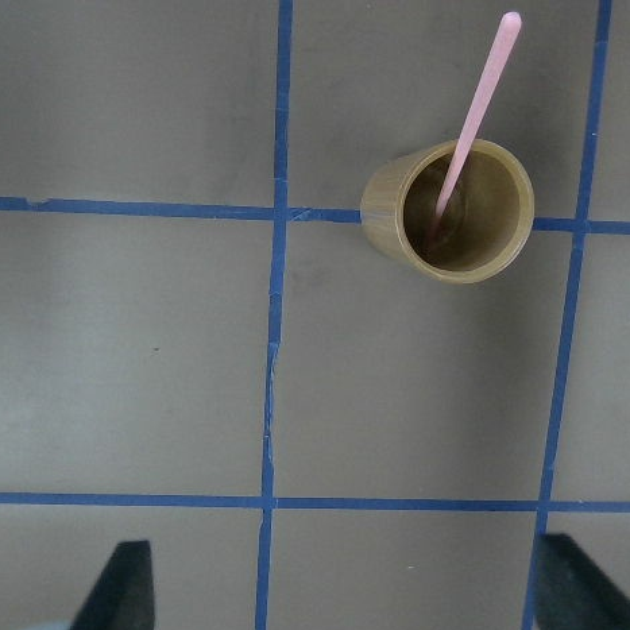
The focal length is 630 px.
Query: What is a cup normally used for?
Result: Holding drinks
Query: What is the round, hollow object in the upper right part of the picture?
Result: It is a tan cup.
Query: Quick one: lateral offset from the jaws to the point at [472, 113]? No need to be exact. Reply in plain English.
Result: For the fingers to line up with the point at [472, 113], the hand should shift 8 centimeters right.
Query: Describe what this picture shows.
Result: A tan cup with a pink stick in it sits on a grey surface marked with a grid of blue lines, with blurry dark gripper tips at the bottom edge.
